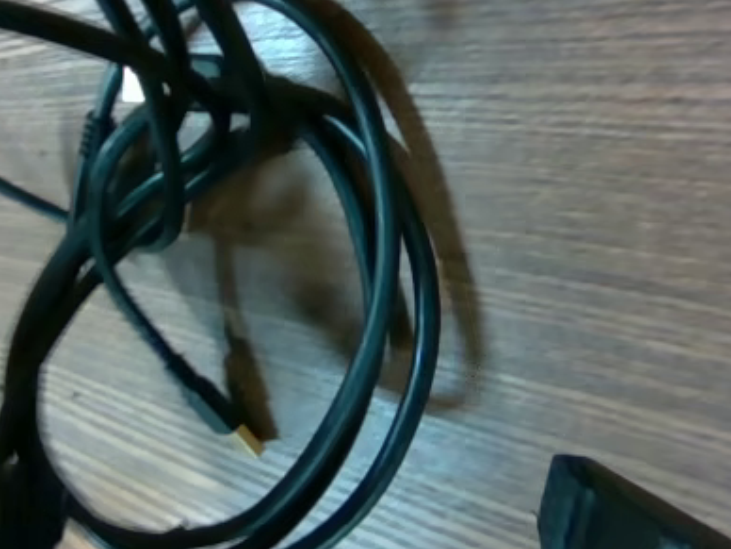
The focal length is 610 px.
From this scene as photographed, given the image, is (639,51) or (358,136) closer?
(639,51)

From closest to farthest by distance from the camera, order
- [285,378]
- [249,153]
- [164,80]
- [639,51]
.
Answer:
[639,51] → [164,80] → [249,153] → [285,378]

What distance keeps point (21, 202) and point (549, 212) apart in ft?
0.63

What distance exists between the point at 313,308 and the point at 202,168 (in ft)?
0.16

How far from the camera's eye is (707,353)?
125 mm

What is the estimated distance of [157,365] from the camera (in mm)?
210

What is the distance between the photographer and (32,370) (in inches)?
5.88

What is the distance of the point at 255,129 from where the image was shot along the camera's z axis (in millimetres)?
150

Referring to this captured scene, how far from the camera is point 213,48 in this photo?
0.16 m

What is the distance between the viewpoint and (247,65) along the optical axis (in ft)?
0.45

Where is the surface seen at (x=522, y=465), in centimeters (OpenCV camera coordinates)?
(3.6, 4.5, 15.1)

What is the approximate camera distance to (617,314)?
0.430ft

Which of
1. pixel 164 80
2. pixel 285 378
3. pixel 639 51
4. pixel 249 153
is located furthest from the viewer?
pixel 285 378

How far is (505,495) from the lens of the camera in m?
0.16

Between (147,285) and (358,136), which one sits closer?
(358,136)

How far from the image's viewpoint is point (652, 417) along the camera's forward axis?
0.13 meters

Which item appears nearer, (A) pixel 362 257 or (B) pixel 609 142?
(B) pixel 609 142

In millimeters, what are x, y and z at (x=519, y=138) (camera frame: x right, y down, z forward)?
(31, -28, 130)

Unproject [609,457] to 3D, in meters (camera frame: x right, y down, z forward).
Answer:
(0.052, 0.039, 0.141)

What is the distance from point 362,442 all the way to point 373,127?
8.8 cm

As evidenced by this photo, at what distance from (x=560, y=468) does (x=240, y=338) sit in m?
0.11

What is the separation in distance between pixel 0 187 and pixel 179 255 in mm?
97

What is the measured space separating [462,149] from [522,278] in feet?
0.10
